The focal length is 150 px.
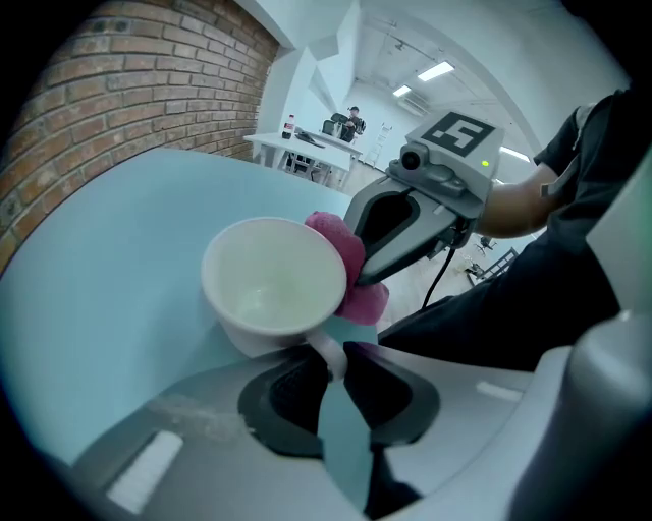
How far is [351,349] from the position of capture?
0.09 m

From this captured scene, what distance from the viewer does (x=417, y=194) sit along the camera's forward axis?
11.9 centimetres

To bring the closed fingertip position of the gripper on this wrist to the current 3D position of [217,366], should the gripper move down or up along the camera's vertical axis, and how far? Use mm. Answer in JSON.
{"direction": "down", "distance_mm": 37}

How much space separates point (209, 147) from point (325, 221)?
0.97 m

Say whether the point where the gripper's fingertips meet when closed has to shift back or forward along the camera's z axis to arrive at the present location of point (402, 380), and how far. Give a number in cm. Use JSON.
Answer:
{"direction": "back", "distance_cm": 5.7}

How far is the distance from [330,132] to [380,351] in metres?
3.04

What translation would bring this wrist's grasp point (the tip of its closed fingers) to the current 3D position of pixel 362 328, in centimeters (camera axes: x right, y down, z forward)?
(3.3, 2.5, 7.0)

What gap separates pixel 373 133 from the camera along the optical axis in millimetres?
3703

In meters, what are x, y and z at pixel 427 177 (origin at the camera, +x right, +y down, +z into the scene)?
(0.084, -0.075, 0.108)

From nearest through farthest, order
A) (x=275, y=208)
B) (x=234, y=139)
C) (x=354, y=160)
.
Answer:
(x=275, y=208) → (x=234, y=139) → (x=354, y=160)

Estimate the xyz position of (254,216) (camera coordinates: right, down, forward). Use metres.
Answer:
(-0.126, -0.081, 0.237)

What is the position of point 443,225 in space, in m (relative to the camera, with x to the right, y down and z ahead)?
(0.088, -0.030, 0.101)

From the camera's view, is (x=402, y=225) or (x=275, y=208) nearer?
(x=402, y=225)

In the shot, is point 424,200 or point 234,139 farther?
point 234,139

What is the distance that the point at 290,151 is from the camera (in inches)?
26.19

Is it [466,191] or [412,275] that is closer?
[466,191]

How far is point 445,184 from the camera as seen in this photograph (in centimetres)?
10.1

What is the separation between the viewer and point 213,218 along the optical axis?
0.20m

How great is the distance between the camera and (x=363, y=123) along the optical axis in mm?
2632

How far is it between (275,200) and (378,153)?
5310mm

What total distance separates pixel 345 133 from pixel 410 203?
3126mm

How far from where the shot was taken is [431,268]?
1863 millimetres

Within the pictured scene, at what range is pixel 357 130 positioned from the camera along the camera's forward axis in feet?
8.78

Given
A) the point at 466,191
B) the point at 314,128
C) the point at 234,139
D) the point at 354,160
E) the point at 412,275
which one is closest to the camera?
the point at 466,191

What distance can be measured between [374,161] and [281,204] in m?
5.27

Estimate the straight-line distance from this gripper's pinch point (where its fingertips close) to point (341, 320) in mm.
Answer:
70

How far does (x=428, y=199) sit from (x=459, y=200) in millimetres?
28
